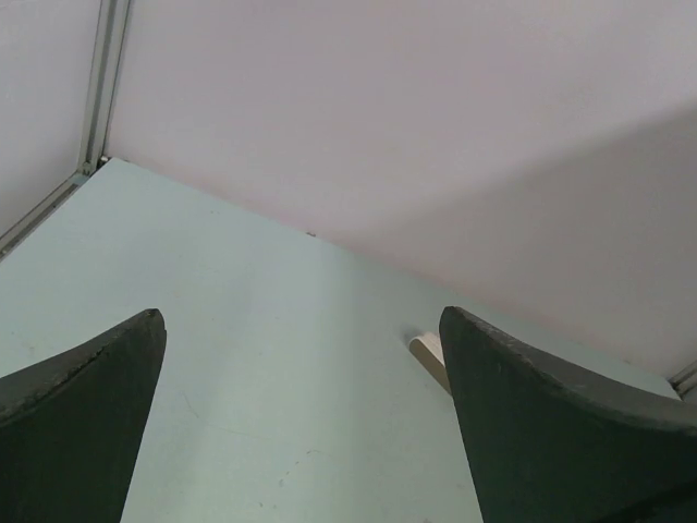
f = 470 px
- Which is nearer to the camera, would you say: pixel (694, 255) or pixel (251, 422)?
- pixel (251, 422)
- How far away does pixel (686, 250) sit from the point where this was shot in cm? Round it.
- 82 centimeters
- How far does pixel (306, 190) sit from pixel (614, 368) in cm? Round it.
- 67 centimeters
